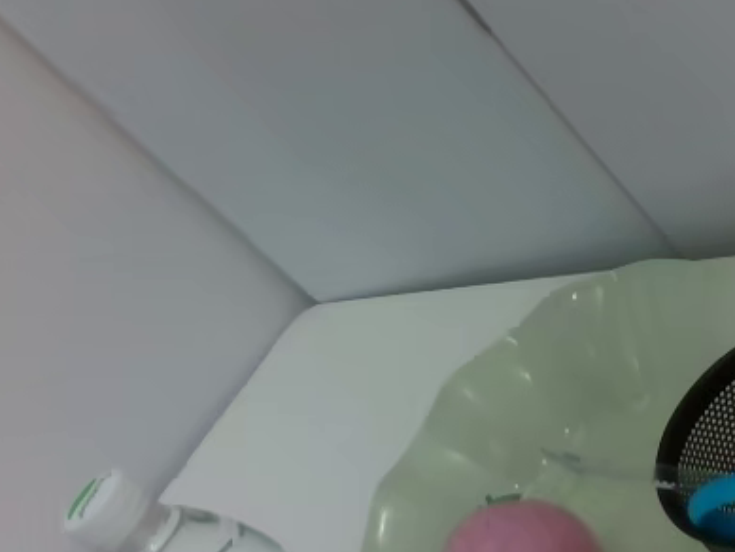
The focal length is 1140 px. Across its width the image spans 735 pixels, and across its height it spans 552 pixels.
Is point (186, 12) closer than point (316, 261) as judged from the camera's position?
Yes

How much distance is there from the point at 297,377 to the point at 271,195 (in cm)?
14.0

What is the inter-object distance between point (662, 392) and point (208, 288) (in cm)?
50.0

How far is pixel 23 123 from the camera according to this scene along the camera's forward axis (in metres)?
0.874

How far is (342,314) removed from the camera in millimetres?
903

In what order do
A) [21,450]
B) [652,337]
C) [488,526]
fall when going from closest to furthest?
1. [488,526]
2. [652,337]
3. [21,450]

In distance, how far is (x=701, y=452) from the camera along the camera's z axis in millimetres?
347

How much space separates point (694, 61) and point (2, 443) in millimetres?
588

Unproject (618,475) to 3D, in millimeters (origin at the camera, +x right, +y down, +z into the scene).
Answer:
(114, 90, 510)

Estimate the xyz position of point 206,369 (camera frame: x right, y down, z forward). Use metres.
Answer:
(-0.130, 0.076, 0.940)

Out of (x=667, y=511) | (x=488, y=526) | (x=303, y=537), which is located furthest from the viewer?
(x=303, y=537)

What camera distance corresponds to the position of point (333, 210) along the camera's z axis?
2.687 feet

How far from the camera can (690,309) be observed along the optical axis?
1.601 ft

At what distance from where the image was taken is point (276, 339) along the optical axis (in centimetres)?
96.7

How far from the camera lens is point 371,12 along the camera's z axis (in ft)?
2.035

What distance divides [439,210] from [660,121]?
0.698ft

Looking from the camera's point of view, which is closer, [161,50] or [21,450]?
[161,50]

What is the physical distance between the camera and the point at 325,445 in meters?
0.760

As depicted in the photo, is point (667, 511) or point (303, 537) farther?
point (303, 537)

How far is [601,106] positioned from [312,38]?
0.609 feet

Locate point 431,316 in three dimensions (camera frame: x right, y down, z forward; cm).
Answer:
(4.4, 2.8, 78.2)

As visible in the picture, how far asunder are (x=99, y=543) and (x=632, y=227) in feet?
1.127

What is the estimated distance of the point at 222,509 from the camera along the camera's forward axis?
80.5 cm
